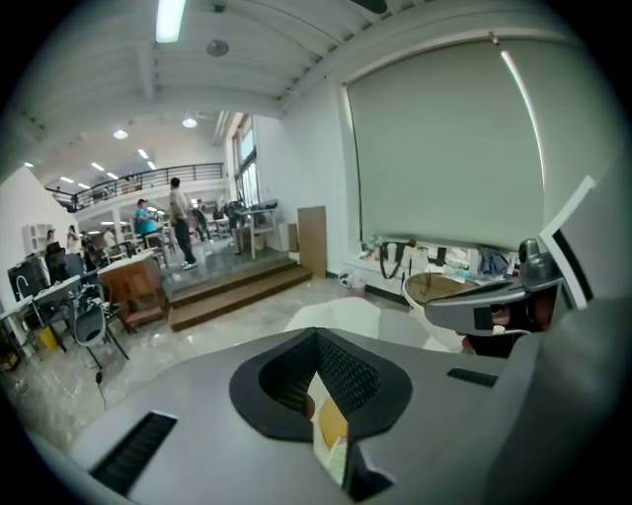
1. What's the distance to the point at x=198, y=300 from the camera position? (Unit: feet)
4.8 feet.
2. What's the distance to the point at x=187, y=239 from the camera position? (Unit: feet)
6.7 feet.
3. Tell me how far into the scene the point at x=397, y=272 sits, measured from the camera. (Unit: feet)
I'd estimate 4.1 feet.
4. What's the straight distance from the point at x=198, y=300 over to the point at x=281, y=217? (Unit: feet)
The distance is about 6.1 feet.
